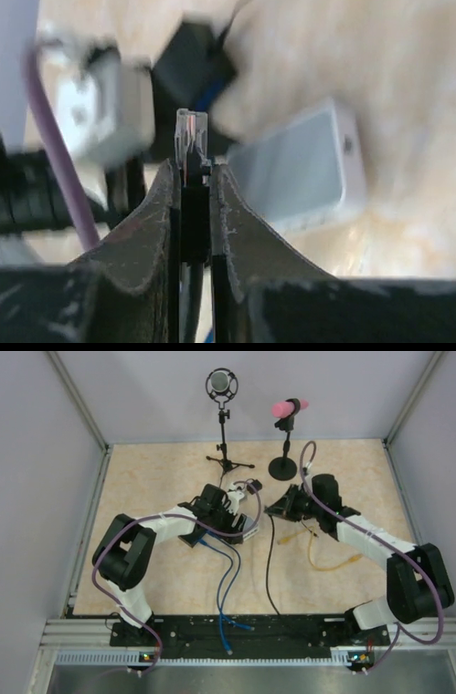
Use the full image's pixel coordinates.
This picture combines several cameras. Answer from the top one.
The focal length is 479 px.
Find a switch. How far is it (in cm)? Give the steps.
Location: (298, 163)
Endpoints: (285, 128), (327, 212)
Size in the image = √((327 − 285)² + (212 − 128)²) = 94 px
True size ≈ 6.3 cm
Depth = focal length × true size / size in the image = 479 × 6.3 / 94 = 32.1 cm
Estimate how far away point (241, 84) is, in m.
0.397
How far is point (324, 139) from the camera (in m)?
0.301
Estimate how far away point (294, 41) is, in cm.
35.7
